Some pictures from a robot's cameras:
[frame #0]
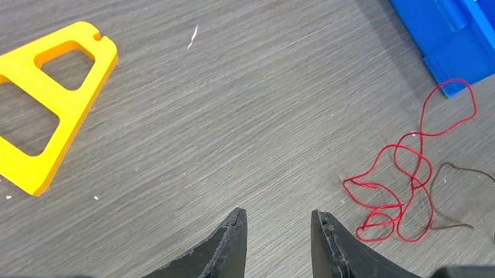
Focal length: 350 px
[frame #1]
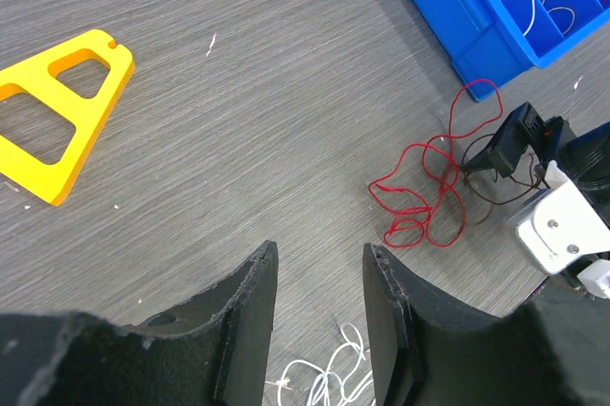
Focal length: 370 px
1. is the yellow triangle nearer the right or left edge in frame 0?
left
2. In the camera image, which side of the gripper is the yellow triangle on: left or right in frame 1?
left
